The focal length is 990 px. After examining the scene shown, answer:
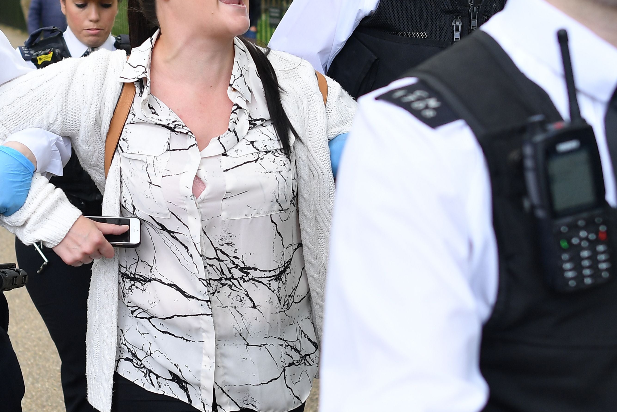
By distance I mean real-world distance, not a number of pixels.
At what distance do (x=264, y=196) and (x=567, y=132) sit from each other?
132cm

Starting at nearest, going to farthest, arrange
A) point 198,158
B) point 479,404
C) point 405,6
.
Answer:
1. point 479,404
2. point 198,158
3. point 405,6

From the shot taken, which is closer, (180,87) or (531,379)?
(531,379)

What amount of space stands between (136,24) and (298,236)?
2.90 feet

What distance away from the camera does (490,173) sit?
126 centimetres

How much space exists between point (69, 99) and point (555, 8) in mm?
1519

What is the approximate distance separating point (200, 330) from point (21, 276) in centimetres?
62

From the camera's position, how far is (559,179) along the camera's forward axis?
1.23 meters

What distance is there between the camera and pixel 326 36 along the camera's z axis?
121 inches

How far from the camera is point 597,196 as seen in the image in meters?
1.26

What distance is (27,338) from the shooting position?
5.65 m

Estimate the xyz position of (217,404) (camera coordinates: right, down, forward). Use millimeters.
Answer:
(-228, 496, 2481)

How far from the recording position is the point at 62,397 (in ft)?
16.0

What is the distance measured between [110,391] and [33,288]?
43.9 inches

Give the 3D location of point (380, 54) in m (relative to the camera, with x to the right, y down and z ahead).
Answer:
(0.22, -0.46, 3.01)

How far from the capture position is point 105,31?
4.50 m

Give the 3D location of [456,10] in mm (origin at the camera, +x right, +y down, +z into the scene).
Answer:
(432, -573, 2901)

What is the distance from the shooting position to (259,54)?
105 inches

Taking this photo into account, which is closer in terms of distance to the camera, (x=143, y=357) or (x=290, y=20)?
(x=143, y=357)

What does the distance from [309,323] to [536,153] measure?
1.50 meters

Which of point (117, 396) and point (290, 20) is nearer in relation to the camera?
point (117, 396)

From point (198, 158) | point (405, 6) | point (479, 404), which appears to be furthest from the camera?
point (405, 6)

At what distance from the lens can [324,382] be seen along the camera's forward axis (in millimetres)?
1304
